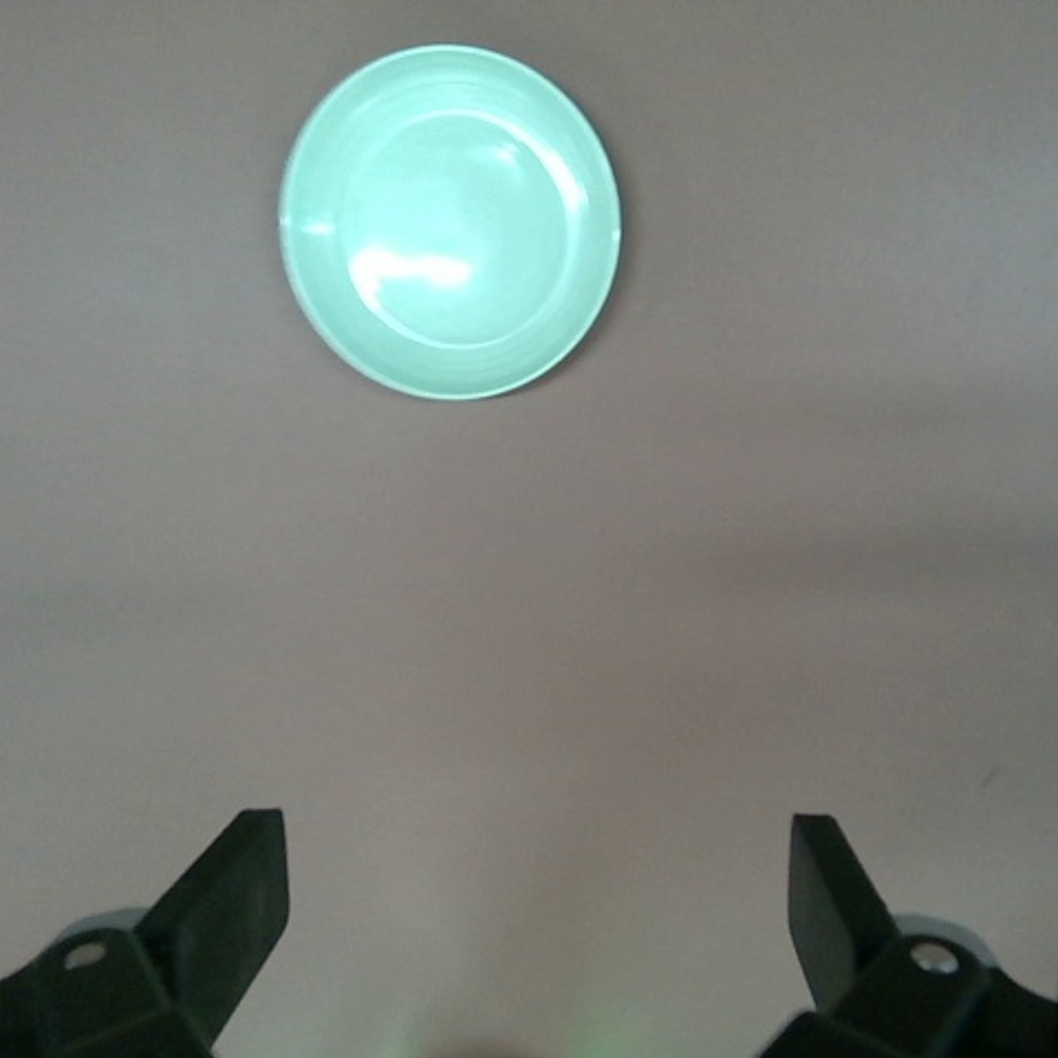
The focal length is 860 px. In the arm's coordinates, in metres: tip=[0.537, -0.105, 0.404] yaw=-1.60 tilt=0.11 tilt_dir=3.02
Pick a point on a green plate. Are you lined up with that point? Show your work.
Green plate: pixel (455, 225)
Where the gripper would land: (582, 508)
Offset right in the picture ≈ -0.074 m
Offset up in the picture ≈ 0.179 m
Picture right, in the arm's axes = (cos(yaw), sin(yaw)) = (cos(-1.60), sin(-1.60)) = (-0.029, -1.000)
Picture up, in the arm's axes = (-sin(yaw), cos(yaw)) = (1.000, -0.029)
Move = offset right × picture right + offset up × picture up = -0.074 × (-0.029, -1.000) + 0.179 × (1.000, -0.029) = (0.181, 0.069) m
New position = tip + move = (0.537, -0.105) + (0.181, 0.069) = (0.718, -0.036) m
Length of the move = √(0.181² + 0.069²) = 0.194 m
Lined up (within 0.02 m)? 0.194 ≥ 0.02, so no
